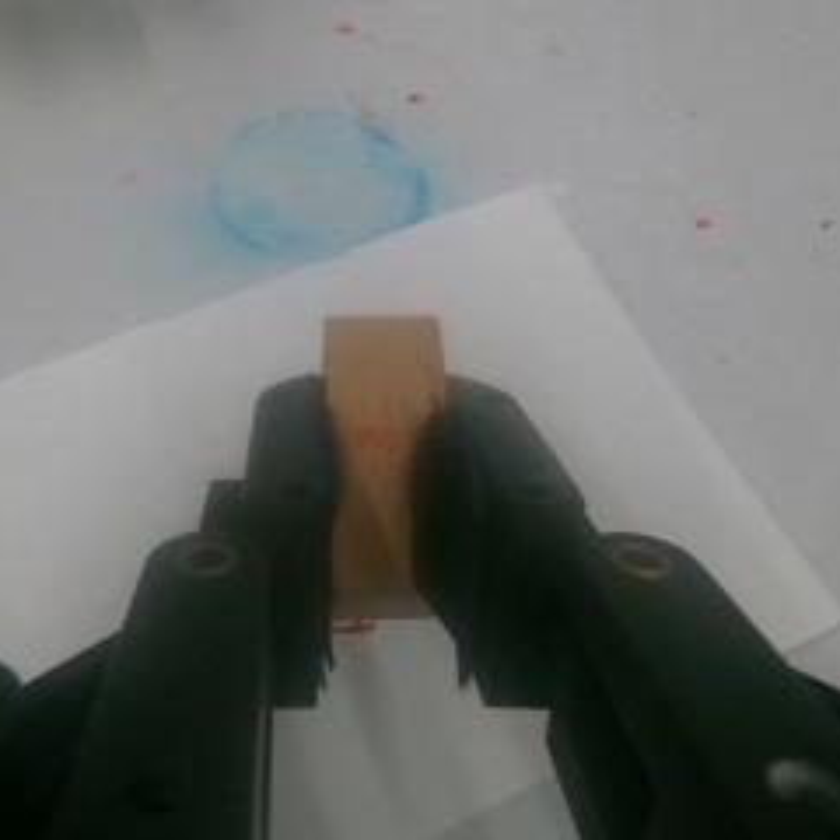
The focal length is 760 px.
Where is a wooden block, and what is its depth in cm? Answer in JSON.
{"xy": [379, 460], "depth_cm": 10.0}
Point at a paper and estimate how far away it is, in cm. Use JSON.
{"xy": [103, 456], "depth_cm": 13.9}
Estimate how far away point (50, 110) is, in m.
0.176
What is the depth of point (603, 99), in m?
0.183
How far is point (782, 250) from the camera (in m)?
0.165
